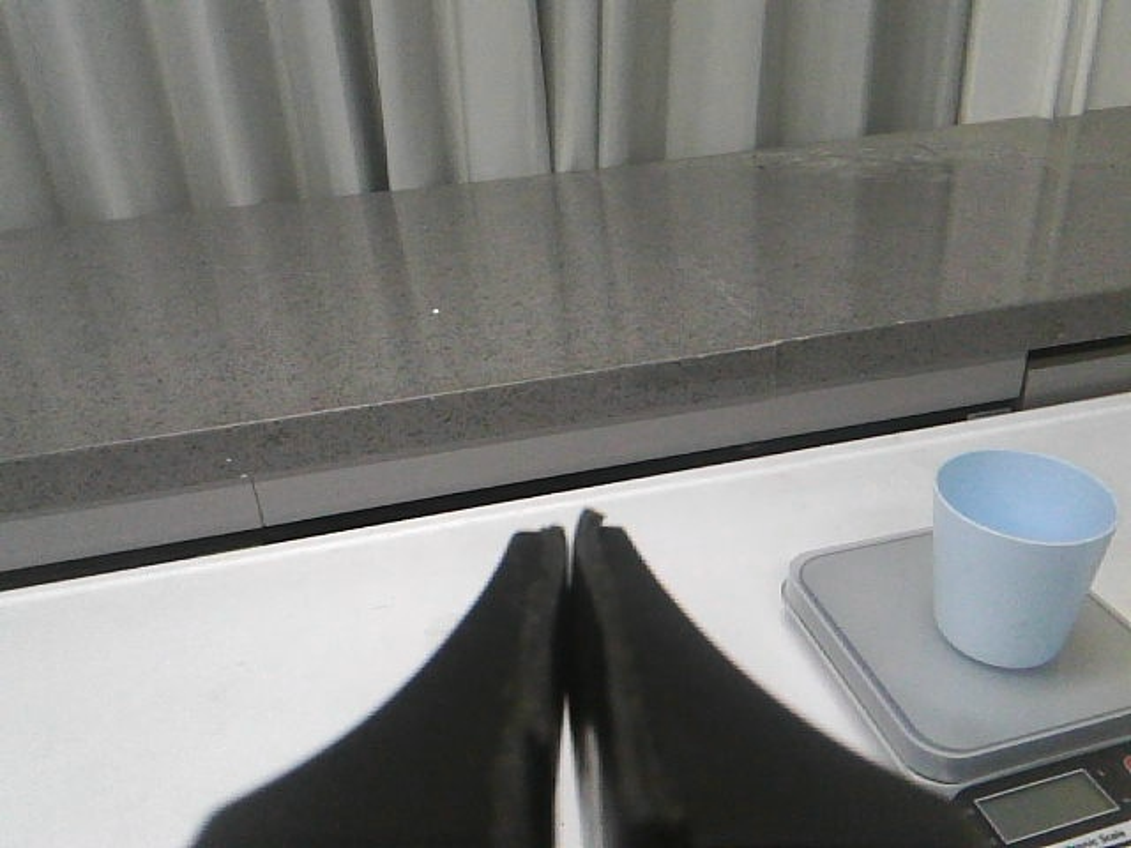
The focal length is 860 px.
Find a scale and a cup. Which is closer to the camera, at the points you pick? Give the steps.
Scale: at (1027, 746), depth: about 38.0 cm
Cup: at (1022, 520), depth: about 42.2 cm
Compare the depths: 38.0 < 42.2
Closer to the camera: scale
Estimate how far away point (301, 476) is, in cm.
58.9
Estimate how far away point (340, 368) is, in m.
0.630
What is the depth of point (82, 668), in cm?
50.4
